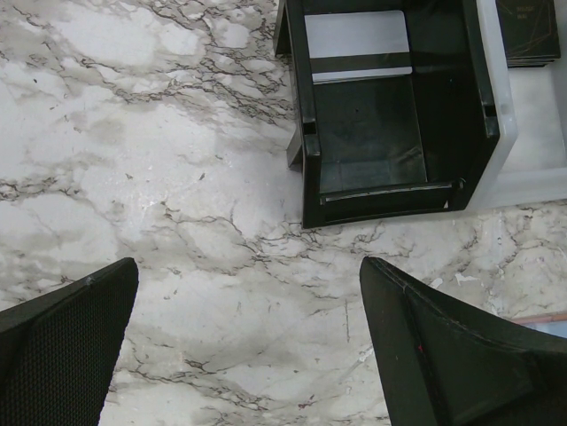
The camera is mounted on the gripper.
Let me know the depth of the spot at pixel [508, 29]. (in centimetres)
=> 30.9
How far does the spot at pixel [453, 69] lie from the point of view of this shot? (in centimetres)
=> 26.0
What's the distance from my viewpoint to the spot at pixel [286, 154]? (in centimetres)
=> 30.2
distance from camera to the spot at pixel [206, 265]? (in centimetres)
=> 28.8
